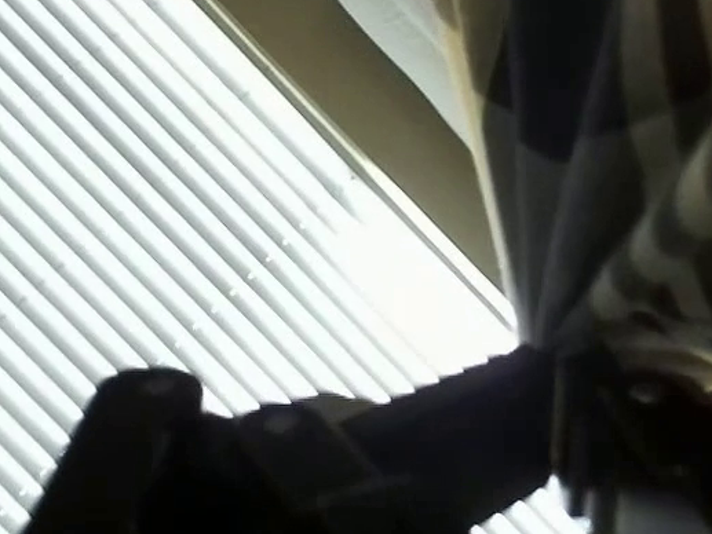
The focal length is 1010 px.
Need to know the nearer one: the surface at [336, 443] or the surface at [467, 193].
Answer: the surface at [336, 443]
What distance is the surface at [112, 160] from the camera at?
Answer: 5.6 ft
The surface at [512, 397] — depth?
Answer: 0.4 ft
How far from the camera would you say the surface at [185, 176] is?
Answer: 5.6 ft
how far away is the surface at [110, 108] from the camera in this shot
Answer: 5.6 ft
